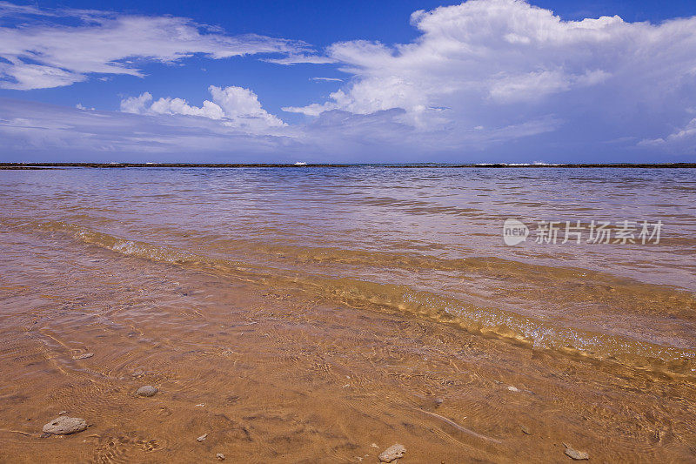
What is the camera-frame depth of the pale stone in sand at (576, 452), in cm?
202.1
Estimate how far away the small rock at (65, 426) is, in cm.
210.2
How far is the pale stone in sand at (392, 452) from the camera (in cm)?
198.5
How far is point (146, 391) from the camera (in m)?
2.472
